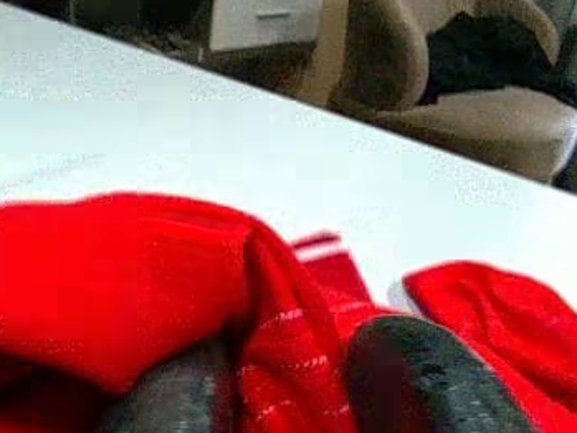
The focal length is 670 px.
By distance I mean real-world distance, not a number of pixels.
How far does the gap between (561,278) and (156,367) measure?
38.0cm

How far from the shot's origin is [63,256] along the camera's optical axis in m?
0.082

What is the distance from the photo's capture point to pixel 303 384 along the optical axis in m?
0.094

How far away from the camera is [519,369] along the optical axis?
0.296 m

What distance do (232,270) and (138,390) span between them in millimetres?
26

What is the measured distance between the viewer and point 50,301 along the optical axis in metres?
0.077

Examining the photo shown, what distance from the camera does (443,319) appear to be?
0.336 meters

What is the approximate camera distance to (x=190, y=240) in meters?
0.090

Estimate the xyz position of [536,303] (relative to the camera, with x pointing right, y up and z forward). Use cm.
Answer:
(12.7, -4.5, 35.0)

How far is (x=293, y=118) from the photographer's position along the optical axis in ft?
2.018

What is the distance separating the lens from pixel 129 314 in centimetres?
7.8

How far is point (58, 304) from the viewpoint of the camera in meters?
0.077

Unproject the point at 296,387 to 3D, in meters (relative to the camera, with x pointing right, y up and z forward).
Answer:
(0.001, -0.025, 0.094)

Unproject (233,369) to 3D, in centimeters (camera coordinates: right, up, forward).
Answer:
(-0.8, -2.2, 9.2)
